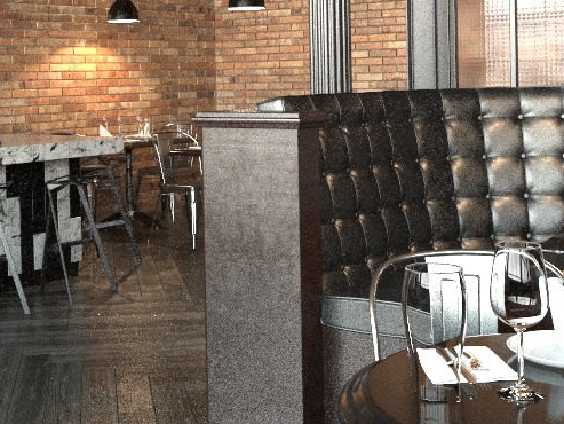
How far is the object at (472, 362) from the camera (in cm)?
179.8
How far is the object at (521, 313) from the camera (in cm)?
164.3
